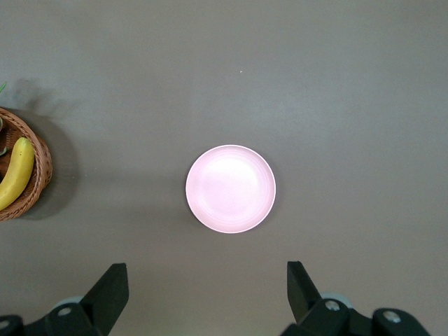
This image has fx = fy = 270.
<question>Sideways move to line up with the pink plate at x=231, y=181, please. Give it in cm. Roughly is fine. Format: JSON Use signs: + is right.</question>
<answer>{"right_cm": 3}</answer>
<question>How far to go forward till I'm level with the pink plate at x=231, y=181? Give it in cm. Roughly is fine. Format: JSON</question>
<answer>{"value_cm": 44}</answer>
